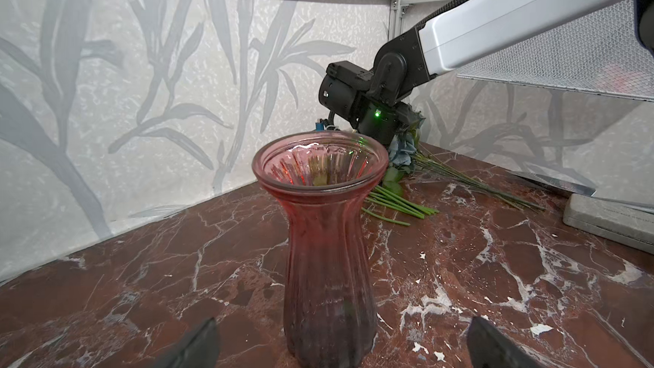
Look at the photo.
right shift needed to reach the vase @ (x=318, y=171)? no
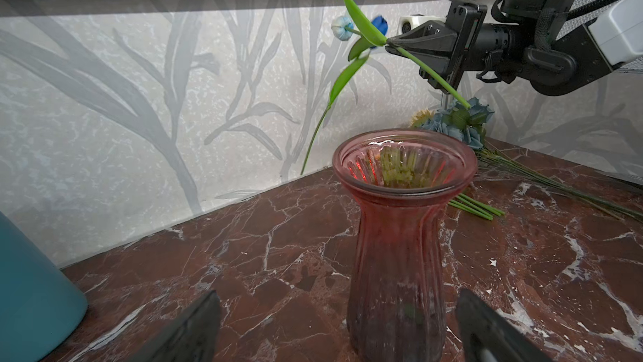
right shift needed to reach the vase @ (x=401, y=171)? yes
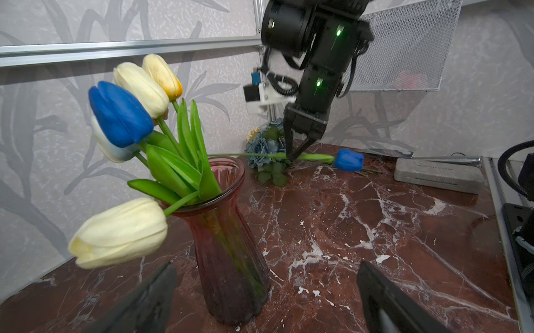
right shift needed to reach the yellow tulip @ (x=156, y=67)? no
